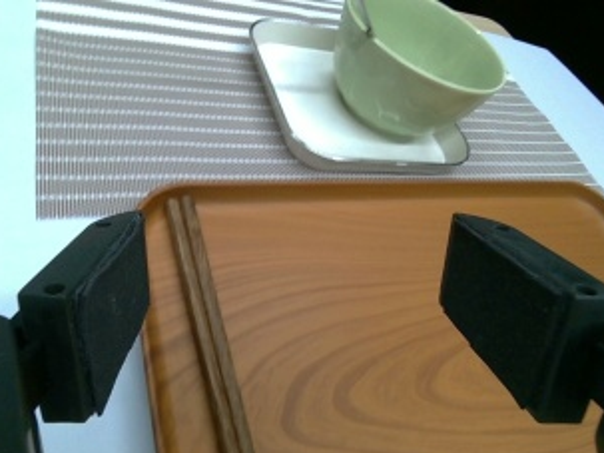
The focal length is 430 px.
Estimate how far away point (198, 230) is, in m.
0.21
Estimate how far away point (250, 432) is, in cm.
17.1
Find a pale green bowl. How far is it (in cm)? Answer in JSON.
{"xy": [397, 84], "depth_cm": 26.7}
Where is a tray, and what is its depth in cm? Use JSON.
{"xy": [377, 402], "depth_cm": 19.5}
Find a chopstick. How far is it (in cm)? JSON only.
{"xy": [194, 268], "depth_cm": 20.3}
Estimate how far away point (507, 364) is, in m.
0.08
